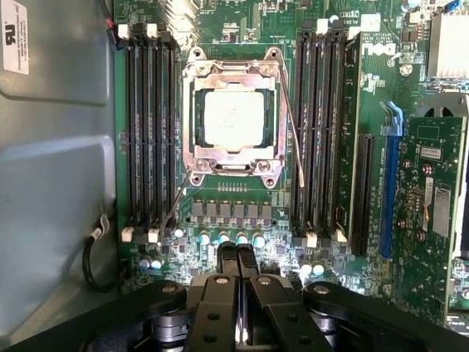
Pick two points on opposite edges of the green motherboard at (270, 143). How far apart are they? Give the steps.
Real span ≈ 22.2 cm
Opposite edges: (116, 143), (468, 143)
Apparent span = 468 - 116 = 352 px
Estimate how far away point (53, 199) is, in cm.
17.6
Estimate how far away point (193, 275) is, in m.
0.26
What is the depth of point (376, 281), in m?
0.25
